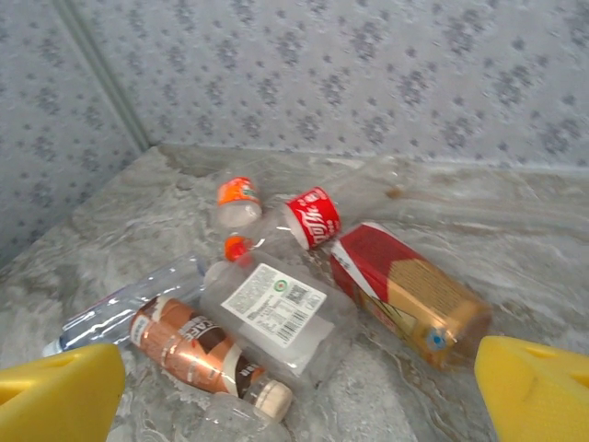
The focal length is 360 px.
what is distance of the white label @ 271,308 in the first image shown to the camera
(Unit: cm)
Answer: 32.6 cm
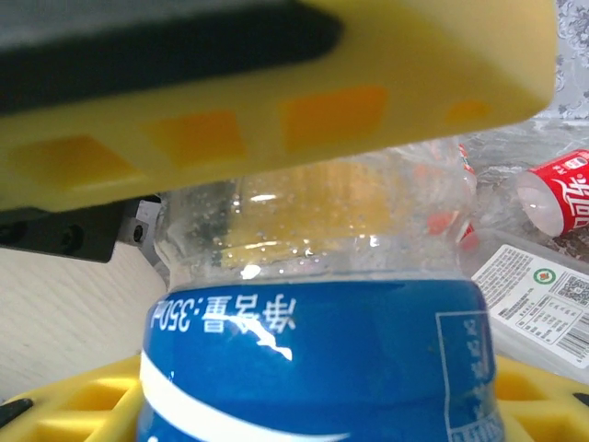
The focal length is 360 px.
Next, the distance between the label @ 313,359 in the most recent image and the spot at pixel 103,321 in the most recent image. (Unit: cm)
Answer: 42.2 cm
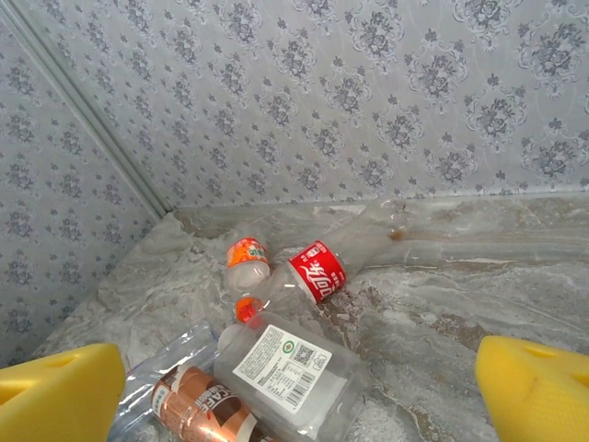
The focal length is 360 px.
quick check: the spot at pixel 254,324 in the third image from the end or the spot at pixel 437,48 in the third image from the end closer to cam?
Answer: the spot at pixel 254,324 in the third image from the end
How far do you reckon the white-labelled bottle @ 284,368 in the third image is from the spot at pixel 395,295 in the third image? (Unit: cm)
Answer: 15.4 cm
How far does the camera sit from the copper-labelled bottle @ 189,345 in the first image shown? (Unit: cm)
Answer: 31.0 cm
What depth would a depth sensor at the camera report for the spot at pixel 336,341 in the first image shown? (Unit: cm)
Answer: 30.7 cm
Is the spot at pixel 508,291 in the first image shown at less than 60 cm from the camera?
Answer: yes
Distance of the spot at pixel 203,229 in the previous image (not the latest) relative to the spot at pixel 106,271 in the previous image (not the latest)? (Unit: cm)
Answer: 39.4 cm
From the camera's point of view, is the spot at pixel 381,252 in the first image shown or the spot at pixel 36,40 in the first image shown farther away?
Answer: the spot at pixel 36,40 in the first image shown
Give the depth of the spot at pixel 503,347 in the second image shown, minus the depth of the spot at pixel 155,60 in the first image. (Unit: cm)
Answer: -43.3 cm
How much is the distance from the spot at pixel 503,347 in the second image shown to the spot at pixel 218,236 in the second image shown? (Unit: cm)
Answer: 22.2 cm
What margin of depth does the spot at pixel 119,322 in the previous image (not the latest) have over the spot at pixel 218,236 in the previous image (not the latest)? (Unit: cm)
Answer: 34.5 cm
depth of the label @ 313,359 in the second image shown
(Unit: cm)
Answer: 4.9 cm
